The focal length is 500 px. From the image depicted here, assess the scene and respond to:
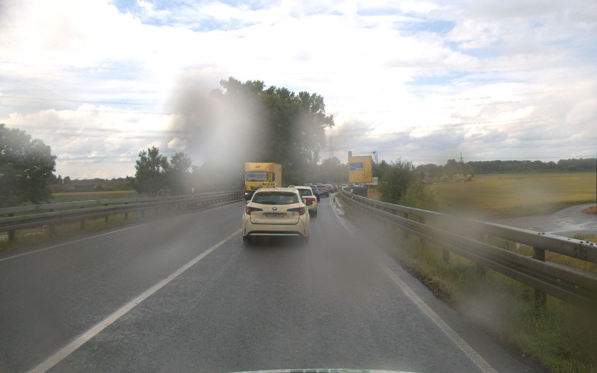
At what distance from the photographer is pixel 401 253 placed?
11.0 metres

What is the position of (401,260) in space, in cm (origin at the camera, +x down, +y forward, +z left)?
(150, 1029, -201)

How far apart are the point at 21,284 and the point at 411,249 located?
7801mm

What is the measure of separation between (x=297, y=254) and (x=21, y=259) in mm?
5663

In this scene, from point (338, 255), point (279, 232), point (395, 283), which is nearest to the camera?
point (395, 283)

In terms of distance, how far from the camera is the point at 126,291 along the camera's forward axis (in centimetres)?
732

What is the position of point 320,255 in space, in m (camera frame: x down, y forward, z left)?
(1.50, 11.03, -0.37)

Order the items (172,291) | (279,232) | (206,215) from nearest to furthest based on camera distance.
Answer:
(172,291) < (279,232) < (206,215)

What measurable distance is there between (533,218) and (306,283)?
65.8 m

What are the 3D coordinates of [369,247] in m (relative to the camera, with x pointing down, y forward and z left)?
(1.53, 12.61, -1.67)

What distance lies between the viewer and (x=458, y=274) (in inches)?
321

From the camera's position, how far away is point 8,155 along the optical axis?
42951mm

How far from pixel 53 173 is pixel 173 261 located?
39010 millimetres

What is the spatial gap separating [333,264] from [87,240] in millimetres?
7325

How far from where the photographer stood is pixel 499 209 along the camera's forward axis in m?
72.4

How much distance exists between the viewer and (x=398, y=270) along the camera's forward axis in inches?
356

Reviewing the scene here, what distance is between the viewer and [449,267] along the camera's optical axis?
8.89m

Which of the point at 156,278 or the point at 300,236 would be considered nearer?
the point at 156,278

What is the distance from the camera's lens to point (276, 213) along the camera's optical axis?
1241 cm

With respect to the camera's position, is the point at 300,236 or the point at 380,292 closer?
the point at 380,292

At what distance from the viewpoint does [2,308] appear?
20.6ft

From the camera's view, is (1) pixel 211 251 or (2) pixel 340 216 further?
(2) pixel 340 216

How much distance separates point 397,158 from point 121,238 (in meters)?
17.2
